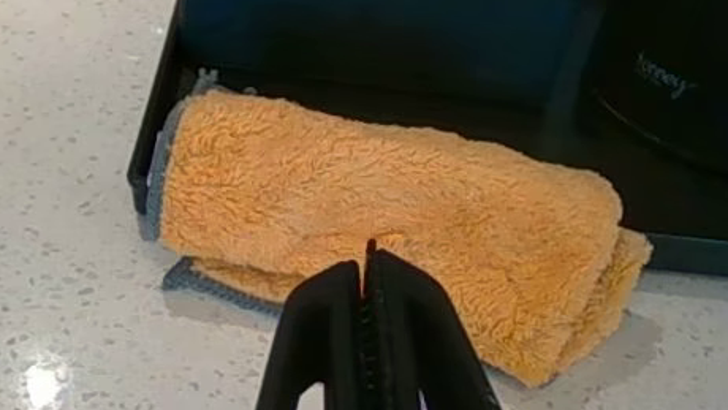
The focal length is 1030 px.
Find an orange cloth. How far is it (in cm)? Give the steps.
Pixel: (301, 182)
Opposite edges: (168, 154), (628, 300)
Size in pixels = √((628 - 168)² + (300 - 154)²) = 483 px
Real size ≈ 15.3 cm
Depth = focal length · real size / size in pixels = 1030 · 15.3 / 483 = 32.6 cm
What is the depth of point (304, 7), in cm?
41.6
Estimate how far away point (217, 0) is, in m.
0.417
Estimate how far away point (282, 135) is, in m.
0.321
